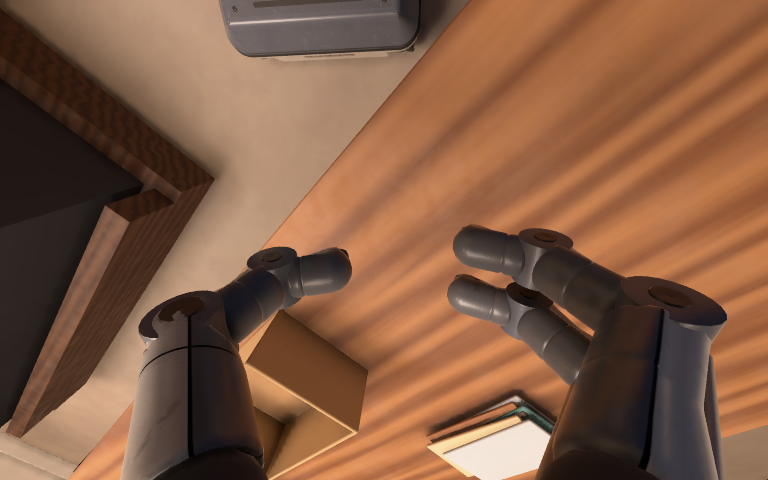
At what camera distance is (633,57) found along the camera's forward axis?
0.573 ft

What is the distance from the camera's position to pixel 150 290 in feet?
4.505

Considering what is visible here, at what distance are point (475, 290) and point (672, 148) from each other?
20.9 centimetres

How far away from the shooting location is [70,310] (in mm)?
928

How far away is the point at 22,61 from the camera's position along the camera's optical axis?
0.772 m

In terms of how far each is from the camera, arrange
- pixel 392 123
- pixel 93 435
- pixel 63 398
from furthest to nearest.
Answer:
1. pixel 93 435
2. pixel 63 398
3. pixel 392 123

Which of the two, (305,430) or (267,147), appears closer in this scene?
(305,430)

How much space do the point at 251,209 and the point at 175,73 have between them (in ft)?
1.645

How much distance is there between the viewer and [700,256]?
0.752ft

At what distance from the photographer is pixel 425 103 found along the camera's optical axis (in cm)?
19.7

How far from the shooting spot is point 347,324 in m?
0.300

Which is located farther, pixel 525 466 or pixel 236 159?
pixel 236 159

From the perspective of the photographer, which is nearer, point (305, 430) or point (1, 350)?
point (305, 430)

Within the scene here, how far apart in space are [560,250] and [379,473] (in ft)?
1.687

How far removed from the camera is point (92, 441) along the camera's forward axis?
7.079 feet

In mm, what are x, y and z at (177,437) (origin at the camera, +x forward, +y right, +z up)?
(47, -35, -34)

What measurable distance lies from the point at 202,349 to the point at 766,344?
0.459 metres

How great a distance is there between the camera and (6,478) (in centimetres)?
213.9

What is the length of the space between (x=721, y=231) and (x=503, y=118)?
0.658 ft

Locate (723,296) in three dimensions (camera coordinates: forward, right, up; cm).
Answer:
(24.4, 30.1, -5.0)

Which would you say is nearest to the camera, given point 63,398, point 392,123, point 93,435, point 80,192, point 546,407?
point 392,123

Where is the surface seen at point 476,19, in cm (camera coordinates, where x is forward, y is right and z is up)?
(17.3, 5.8, 13.9)

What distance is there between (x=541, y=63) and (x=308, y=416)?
440 millimetres
